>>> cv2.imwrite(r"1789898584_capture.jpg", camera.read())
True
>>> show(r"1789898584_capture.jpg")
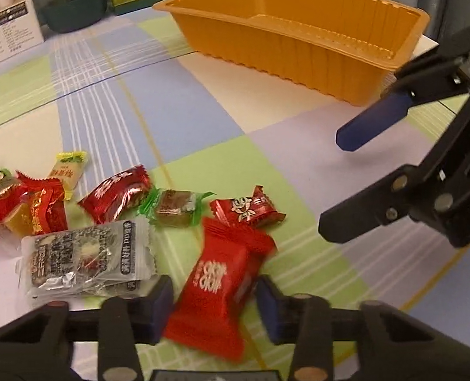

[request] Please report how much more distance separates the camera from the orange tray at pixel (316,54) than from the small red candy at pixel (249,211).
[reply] 6.7 centimeters behind.
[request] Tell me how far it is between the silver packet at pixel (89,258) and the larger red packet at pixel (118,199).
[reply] roughly 4.6 centimeters
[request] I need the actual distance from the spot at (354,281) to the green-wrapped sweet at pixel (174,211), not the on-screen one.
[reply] About 11.3 centimeters, straight-line.
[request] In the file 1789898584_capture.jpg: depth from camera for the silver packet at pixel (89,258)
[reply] Around 16.3 centimeters.
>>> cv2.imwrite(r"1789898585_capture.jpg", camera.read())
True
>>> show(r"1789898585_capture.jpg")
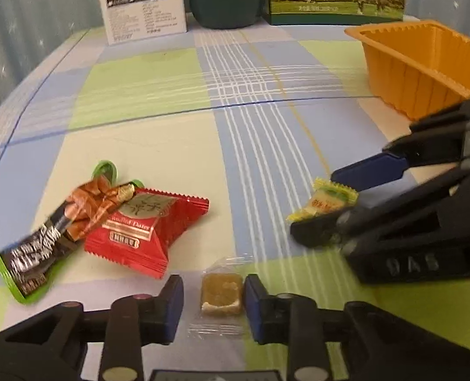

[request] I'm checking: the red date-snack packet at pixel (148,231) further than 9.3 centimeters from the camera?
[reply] Yes.
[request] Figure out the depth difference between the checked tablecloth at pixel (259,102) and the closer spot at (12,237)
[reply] The checked tablecloth at pixel (259,102) is farther by 11.3 centimeters.
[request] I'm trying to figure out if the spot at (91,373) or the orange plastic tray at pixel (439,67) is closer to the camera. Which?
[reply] That would be the spot at (91,373).
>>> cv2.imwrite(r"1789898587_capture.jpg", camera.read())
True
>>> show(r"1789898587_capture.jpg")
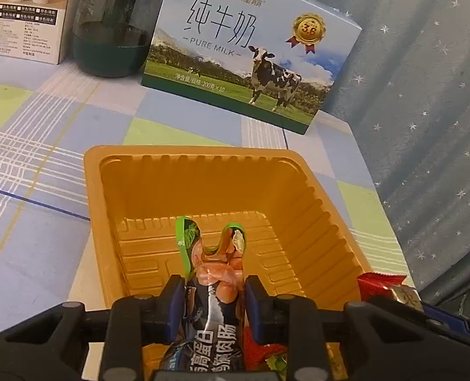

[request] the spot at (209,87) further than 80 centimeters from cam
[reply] No.
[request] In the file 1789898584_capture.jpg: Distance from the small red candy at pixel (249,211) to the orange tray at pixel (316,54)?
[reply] I'd say 15.7 centimeters.
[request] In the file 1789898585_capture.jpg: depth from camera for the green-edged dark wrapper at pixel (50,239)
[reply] I'd say 17.4 centimeters.
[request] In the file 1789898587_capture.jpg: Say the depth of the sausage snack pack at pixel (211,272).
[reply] Roughly 14.4 centimeters from the viewpoint.
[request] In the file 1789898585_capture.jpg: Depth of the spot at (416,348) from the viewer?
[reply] Maybe 6.3 centimeters.
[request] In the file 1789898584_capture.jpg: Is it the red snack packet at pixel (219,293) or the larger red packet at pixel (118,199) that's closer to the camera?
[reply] It's the red snack packet.
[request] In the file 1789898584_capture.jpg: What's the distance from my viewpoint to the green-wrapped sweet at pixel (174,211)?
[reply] The depth is 19.2 centimeters.
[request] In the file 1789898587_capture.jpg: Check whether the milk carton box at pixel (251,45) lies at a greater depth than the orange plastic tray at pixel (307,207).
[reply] Yes.
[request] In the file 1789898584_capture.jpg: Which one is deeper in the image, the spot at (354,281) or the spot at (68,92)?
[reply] The spot at (68,92) is the farther one.
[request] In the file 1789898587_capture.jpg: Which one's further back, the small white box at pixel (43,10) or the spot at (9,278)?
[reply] The more distant is the small white box at pixel (43,10).
